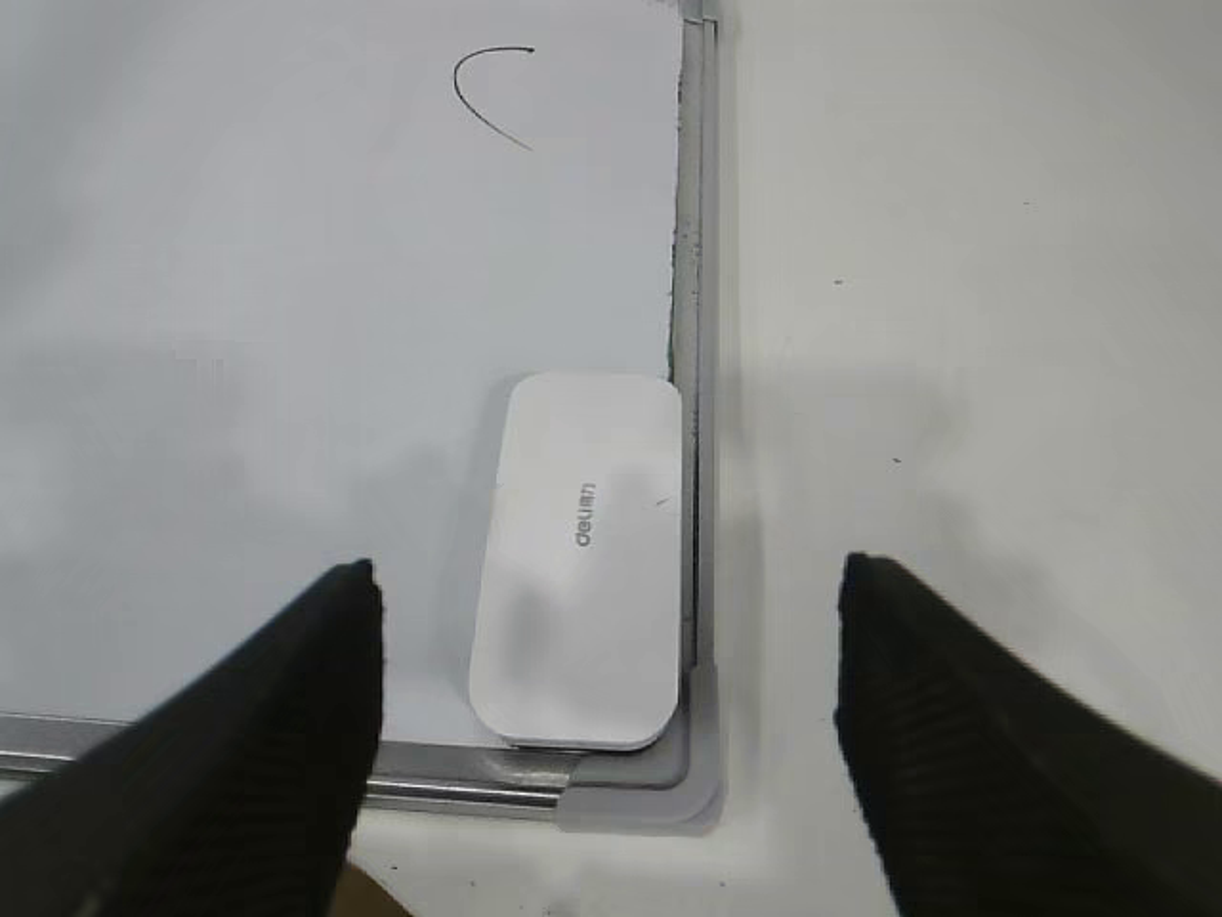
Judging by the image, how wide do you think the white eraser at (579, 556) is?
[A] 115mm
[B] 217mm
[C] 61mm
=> C
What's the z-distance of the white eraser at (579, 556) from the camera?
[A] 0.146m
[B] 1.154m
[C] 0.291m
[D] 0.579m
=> C
